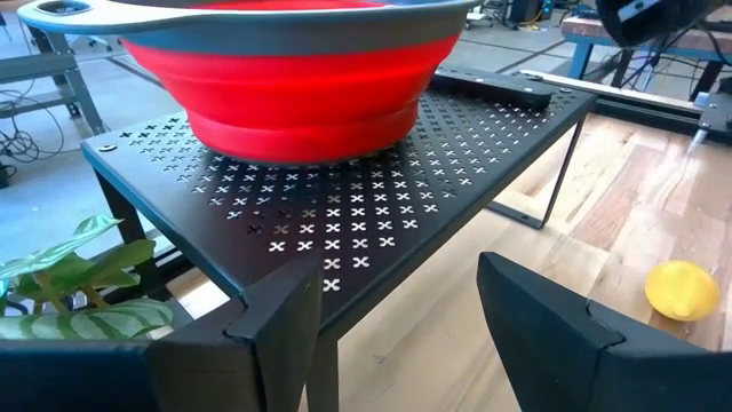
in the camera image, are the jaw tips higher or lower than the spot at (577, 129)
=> lower
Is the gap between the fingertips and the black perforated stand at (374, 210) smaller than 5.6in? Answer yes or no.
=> yes
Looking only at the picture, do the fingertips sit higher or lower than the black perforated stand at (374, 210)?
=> lower
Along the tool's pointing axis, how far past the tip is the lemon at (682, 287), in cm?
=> about 14.3cm
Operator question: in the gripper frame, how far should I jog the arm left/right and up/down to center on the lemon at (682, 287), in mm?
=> right by 225mm, then down by 94mm
